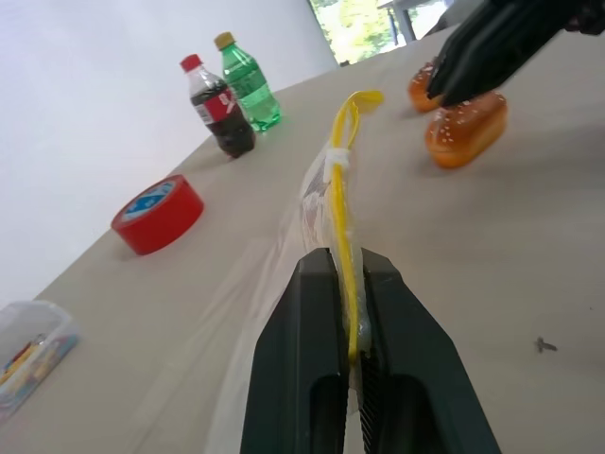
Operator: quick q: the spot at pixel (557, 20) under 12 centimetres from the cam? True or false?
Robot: false
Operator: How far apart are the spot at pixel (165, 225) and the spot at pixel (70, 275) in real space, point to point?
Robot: about 21.3 centimetres
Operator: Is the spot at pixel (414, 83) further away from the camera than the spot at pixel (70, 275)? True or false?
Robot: false
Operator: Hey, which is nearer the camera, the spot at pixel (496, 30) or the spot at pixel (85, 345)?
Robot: the spot at pixel (496, 30)
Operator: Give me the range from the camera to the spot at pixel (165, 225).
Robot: about 45.5 centimetres
